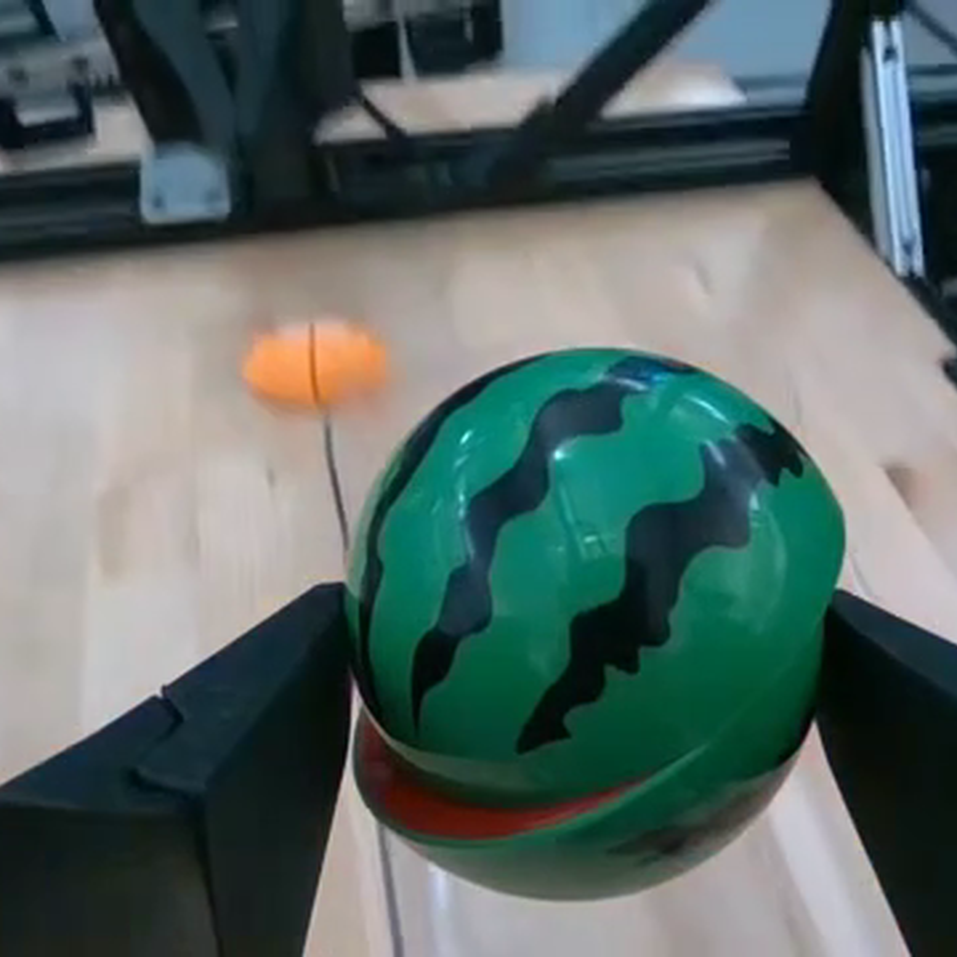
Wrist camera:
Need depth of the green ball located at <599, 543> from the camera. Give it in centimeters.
8.4 centimeters
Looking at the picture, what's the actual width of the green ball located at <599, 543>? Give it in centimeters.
5.1 centimeters
